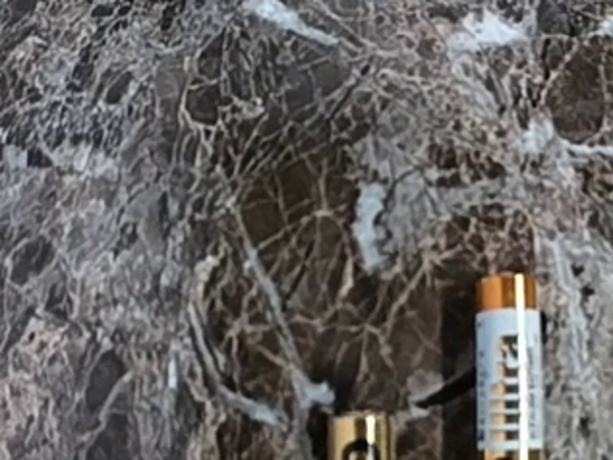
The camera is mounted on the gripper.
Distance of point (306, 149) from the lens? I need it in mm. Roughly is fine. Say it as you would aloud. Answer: One hundred twenty-three millimetres.
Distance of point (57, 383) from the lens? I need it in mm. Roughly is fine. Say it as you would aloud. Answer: One hundred sixteen millimetres.
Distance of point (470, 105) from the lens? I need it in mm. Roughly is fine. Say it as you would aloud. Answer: One hundred twenty-one millimetres.
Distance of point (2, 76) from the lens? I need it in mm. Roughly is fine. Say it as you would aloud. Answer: One hundred forty-two millimetres.
